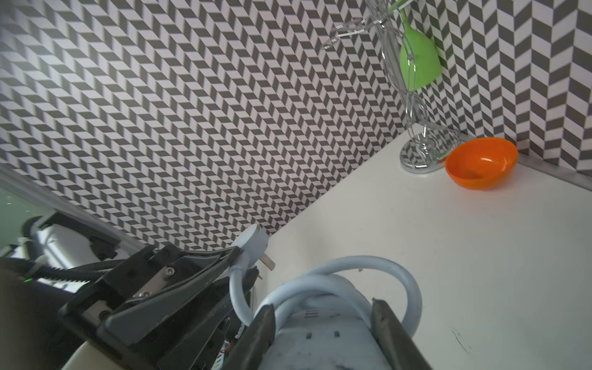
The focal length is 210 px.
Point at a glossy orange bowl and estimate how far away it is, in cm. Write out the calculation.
Pixel: (479, 163)
Edge pixels: (476, 139), (488, 188)
Apparent span = √((488 - 476)² + (188 - 139)²) = 50 px
Real span ≈ 10.4 cm
Distance from the camera = focal length · real span / apparent span = 210 · 10.4 / 50 = 43.7 cm
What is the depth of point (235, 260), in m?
0.152
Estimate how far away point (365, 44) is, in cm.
58.2
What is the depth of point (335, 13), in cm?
53.4
